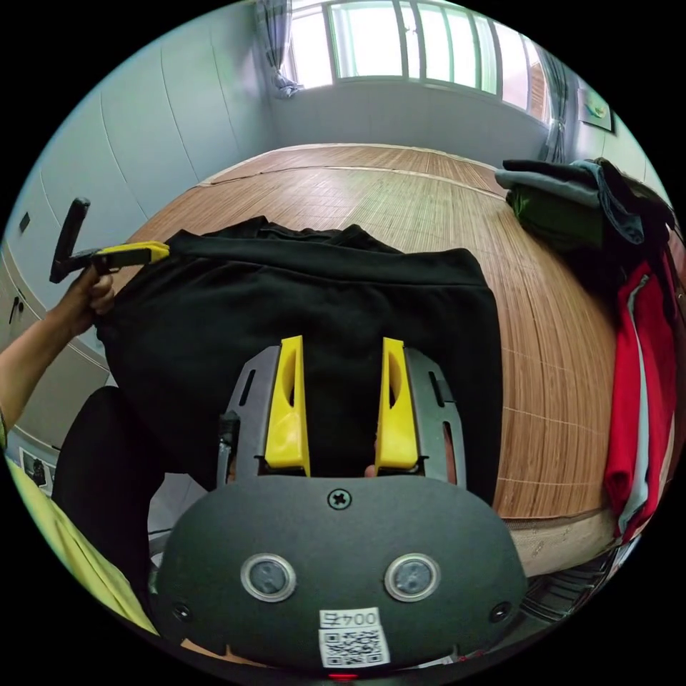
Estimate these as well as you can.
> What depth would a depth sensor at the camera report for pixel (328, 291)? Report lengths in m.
0.195
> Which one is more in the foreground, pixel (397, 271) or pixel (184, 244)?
pixel (397, 271)
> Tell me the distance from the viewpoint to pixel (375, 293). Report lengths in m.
0.186
